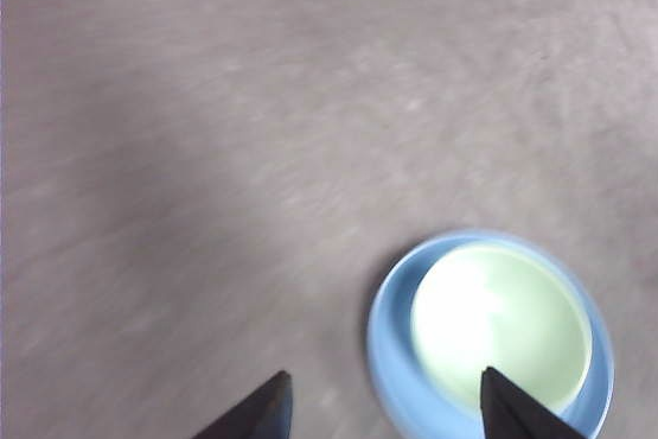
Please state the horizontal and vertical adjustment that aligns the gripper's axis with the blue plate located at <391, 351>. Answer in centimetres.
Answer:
You'd move 0.2 cm right and 14.5 cm down.
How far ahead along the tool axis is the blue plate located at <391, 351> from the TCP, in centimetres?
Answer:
25.9 cm forward.
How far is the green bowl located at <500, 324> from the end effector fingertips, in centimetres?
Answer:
I estimate 34.7 cm.
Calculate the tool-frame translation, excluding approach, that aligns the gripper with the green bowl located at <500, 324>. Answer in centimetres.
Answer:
It's 9.4 cm right and 14.3 cm down.
